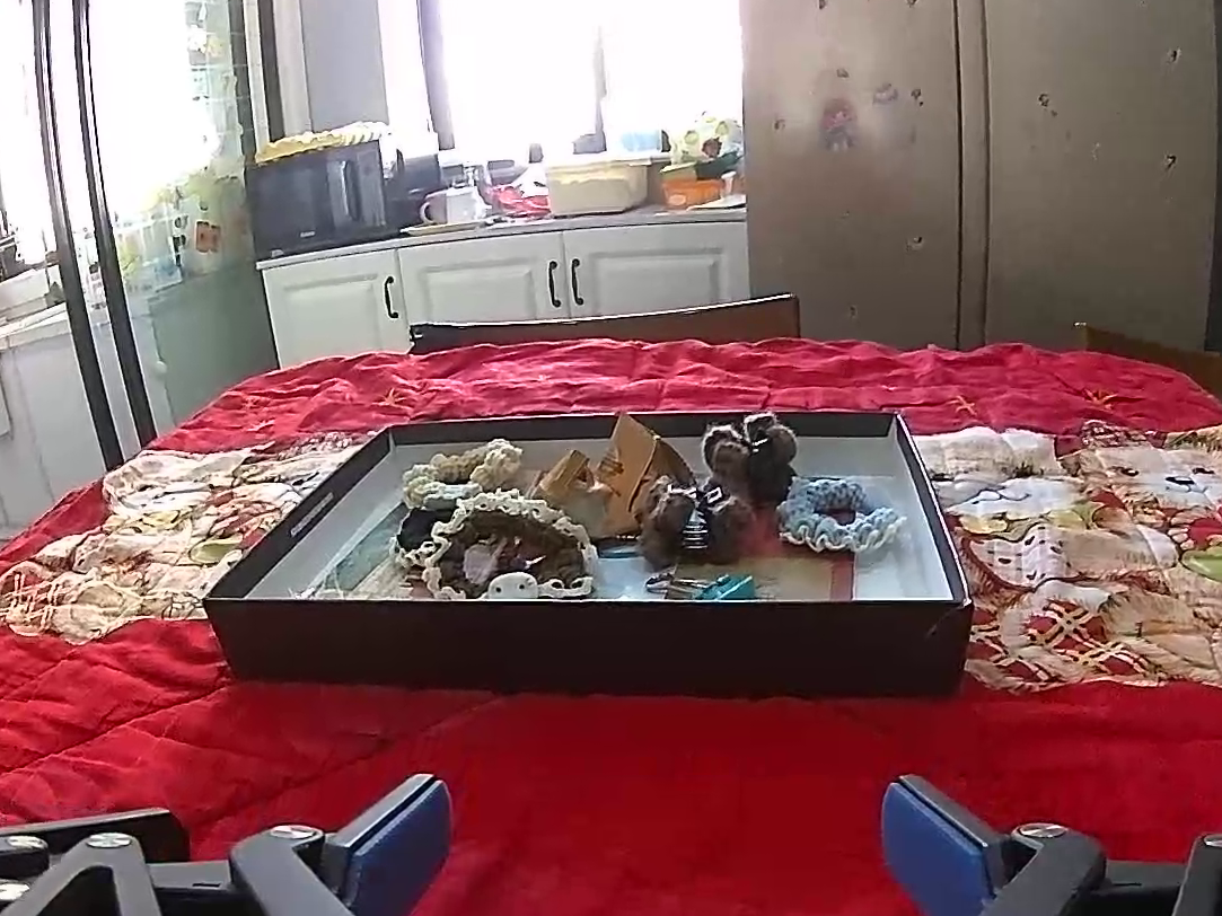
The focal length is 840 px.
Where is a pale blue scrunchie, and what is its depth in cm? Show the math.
Pixel: (809, 505)
Edges: (777, 513), (900, 517)
Size in the image = √((900 - 777)² + (517 - 513)²) = 123 px
Actual size ≈ 6.1 cm
Distance = focal length · actual size / size in the image = 840 · 6.1 / 123 = 41.7 cm
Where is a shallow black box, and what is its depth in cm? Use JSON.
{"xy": [903, 639], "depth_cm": 29.6}
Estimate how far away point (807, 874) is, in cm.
23.8
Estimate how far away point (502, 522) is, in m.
0.391
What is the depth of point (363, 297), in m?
2.014
